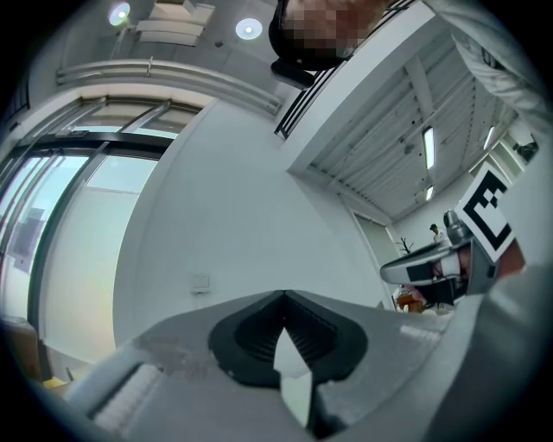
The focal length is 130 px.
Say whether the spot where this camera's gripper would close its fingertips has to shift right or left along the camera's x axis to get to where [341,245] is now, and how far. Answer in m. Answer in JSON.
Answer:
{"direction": "right", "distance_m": 0.624}

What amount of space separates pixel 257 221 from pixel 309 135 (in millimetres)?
1037

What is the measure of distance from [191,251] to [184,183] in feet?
1.453

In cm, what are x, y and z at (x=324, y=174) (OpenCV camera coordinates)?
(65.9, -72.5, 177.9)

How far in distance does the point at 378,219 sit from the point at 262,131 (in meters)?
3.676

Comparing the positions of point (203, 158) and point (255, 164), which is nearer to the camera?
point (203, 158)

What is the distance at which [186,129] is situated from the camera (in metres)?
0.918

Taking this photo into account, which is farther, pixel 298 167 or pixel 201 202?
pixel 298 167

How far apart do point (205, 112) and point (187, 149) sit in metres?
1.062

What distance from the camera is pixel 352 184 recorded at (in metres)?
2.190

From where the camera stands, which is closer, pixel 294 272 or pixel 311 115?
pixel 294 272

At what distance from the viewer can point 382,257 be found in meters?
2.256

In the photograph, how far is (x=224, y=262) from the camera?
0.587 meters

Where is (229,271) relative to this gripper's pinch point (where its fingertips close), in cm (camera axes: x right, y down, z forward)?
(-24.6, 17.3, 46.6)

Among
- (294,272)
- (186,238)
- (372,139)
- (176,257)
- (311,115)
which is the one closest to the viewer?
(176,257)

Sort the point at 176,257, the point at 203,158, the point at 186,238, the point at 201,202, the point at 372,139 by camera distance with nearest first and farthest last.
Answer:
the point at 176,257 < the point at 186,238 < the point at 201,202 < the point at 203,158 < the point at 372,139

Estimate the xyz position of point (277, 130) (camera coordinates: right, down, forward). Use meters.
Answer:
(-0.031, -1.704, 2.064)

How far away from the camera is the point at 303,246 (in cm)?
93.1

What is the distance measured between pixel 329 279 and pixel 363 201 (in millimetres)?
2247

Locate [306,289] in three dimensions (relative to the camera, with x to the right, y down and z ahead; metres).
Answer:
(0.164, 0.403, 0.739)

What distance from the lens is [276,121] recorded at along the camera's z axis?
257.7 cm

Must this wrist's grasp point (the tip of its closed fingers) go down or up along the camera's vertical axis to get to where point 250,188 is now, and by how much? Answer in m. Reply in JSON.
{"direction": "up", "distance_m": 0.326}

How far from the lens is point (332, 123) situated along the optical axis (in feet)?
3.313

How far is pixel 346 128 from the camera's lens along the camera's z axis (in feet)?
4.181

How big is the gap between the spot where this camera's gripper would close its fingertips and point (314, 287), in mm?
793

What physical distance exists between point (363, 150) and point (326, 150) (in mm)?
612

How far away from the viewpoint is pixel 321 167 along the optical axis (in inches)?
69.92
